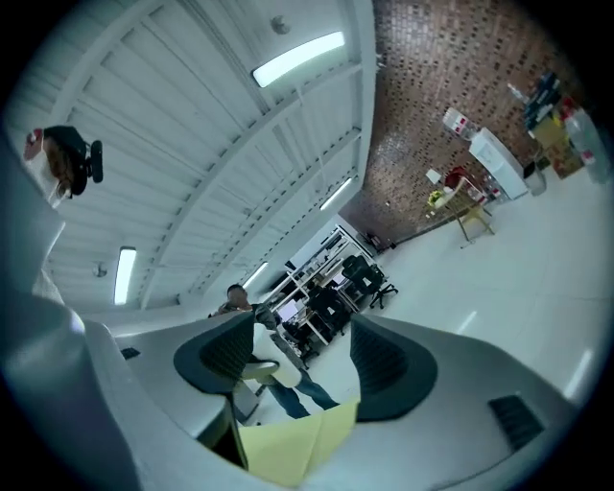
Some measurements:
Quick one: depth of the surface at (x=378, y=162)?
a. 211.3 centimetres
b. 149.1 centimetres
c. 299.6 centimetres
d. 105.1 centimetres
c.

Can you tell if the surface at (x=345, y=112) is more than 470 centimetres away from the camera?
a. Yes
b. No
b.

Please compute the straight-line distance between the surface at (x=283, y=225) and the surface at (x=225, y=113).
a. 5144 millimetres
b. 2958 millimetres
b.

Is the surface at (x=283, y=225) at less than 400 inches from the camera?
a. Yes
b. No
a.

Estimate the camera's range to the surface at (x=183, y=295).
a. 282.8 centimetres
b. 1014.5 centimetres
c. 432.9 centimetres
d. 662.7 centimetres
a.

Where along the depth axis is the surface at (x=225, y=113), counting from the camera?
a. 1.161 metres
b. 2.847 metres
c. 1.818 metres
a.

